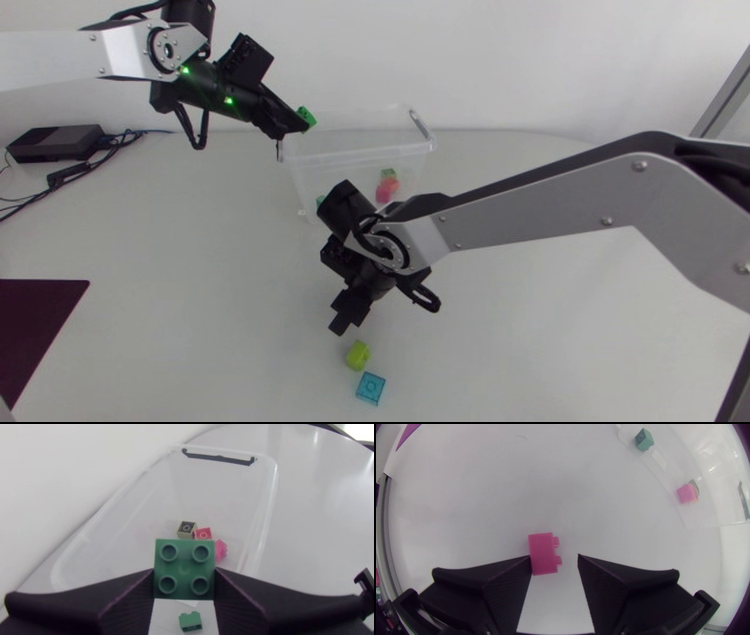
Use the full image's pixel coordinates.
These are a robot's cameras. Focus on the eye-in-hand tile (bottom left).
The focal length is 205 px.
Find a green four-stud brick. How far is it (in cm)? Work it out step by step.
Pixel: (184, 566)
Endpoints: (153, 569), (213, 569)
Size in the image = 213 − 153 = 60 px
Real size ≈ 2.9 cm
Depth = focal length × real size ÷ size in the image = 205 × 2.9 ÷ 60 = 9.9 cm
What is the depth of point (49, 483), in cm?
38.3
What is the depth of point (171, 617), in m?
0.304
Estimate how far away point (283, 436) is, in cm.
69.0
